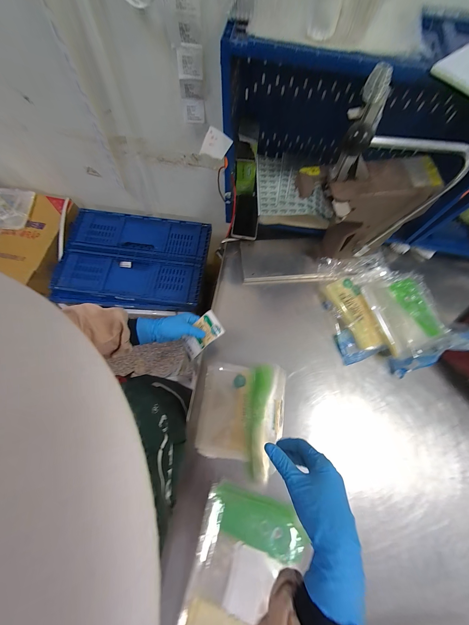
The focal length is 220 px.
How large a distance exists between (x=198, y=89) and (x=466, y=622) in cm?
134.4

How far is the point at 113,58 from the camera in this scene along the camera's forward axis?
0.53 m

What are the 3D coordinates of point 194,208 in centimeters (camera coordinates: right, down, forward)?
(-18.0, -46.8, 97.7)

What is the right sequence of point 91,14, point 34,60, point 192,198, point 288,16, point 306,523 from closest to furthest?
point 306,523
point 288,16
point 91,14
point 34,60
point 192,198

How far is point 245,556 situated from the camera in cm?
44.3

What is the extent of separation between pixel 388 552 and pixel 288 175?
38.63 inches

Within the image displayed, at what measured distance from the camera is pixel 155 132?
69.7 cm

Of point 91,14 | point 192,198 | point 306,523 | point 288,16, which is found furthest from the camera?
point 192,198

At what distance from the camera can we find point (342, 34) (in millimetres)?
366

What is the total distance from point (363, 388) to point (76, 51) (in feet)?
3.70

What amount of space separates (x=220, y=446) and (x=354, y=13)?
85.2cm

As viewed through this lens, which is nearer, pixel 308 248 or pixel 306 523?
pixel 306 523

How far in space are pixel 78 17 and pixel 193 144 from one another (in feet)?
1.08

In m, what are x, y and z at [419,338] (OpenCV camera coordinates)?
(0.509, 0.071, 0.595)

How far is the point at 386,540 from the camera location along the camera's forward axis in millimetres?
486

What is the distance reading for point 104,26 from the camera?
1.555ft

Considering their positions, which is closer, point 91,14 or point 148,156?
point 91,14

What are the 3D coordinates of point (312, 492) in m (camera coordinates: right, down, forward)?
(0.097, 0.223, 0.269)

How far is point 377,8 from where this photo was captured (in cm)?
32.7

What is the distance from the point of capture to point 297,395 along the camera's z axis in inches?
22.60

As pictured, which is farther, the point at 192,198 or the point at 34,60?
the point at 192,198

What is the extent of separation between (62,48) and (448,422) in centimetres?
136.1

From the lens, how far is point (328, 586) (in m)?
0.21
